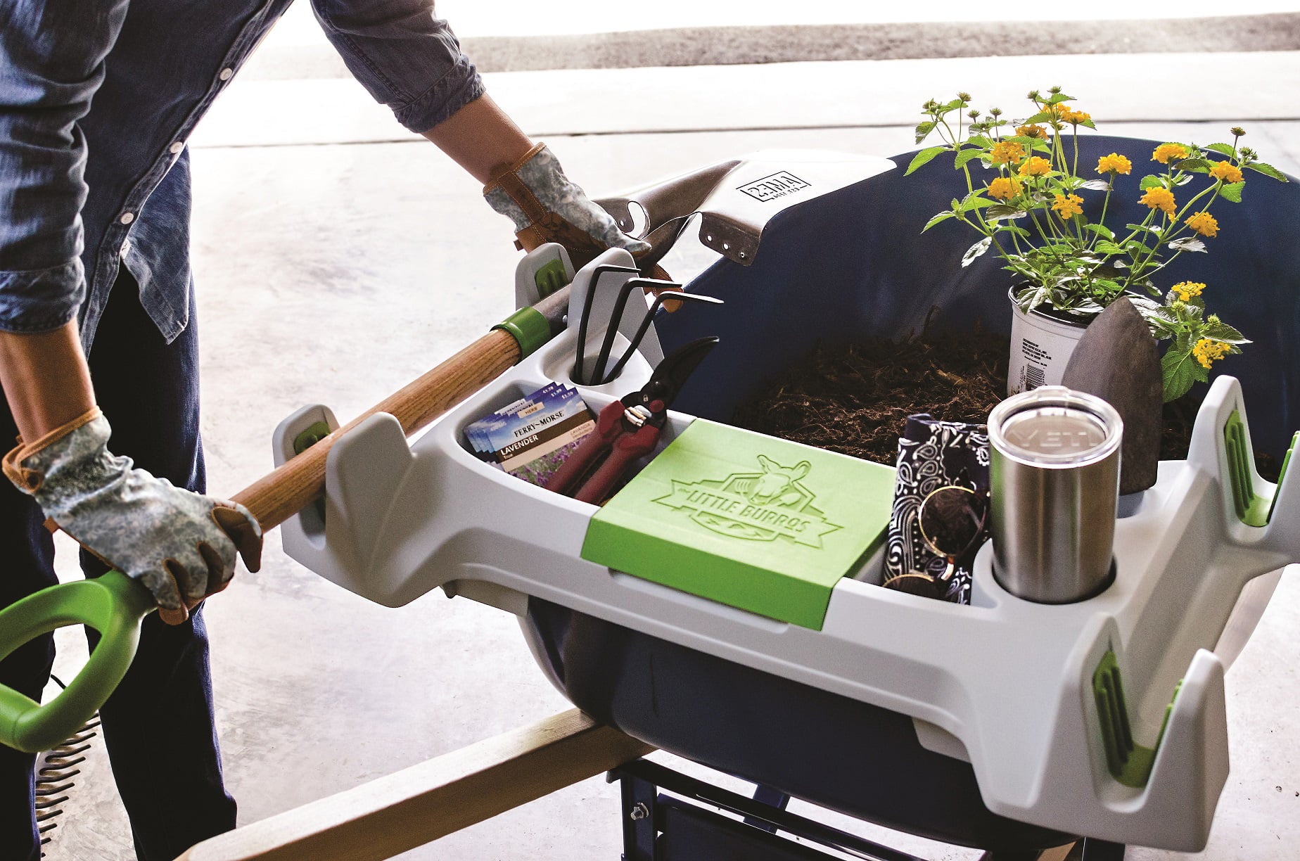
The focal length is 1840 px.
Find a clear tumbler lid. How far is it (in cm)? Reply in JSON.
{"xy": [1054, 427], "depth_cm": 124.8}
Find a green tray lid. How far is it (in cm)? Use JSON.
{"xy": [746, 520], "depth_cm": 136.8}
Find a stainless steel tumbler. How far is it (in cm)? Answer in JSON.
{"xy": [1053, 493], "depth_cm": 121.2}
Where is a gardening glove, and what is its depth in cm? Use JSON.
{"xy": [554, 209], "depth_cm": 178.3}
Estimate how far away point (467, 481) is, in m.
1.429
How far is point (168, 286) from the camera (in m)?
1.754
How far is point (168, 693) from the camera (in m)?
1.895
